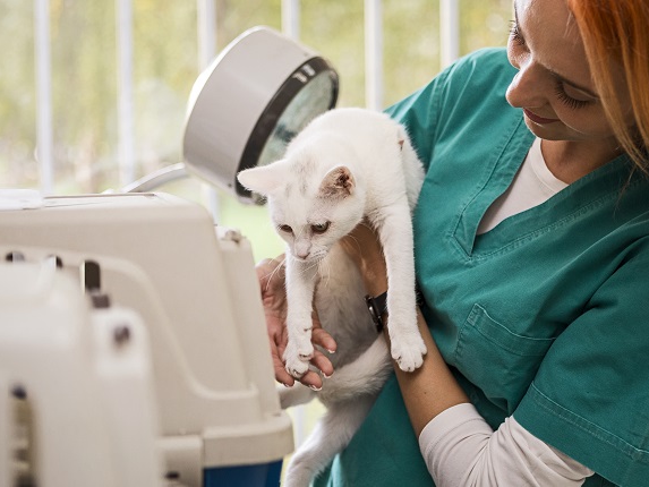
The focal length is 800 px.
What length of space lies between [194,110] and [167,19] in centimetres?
113

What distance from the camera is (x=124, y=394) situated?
16.6 inches

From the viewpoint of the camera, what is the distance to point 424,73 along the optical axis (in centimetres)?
245

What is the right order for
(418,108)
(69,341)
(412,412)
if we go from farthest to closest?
(418,108) > (412,412) > (69,341)

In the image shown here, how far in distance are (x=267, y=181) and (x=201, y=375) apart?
21.7 inches

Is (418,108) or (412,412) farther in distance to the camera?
(418,108)

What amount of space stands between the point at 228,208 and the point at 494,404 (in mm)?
1311

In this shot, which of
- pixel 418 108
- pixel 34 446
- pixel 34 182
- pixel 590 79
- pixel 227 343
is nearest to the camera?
pixel 34 446

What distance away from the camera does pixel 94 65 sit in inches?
82.1

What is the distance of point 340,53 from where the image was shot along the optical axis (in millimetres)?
2332

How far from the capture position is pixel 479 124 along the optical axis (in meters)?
1.17

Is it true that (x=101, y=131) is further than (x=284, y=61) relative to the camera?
Yes

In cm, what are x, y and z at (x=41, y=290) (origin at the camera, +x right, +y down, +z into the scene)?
(-16, 3, 44)

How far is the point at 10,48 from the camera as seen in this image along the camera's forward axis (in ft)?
6.17

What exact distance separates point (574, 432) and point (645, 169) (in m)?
0.31

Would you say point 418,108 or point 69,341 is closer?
point 69,341

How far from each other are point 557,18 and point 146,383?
1.98ft

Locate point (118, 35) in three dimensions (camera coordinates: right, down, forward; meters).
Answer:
(-0.42, -0.43, 1.66)

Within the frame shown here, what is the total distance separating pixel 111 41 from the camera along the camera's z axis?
2080 mm

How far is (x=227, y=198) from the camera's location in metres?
2.09

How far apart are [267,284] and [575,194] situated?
1.59 ft

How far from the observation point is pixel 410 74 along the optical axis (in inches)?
96.8

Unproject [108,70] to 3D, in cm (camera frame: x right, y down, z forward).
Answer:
(-57, -46, 213)
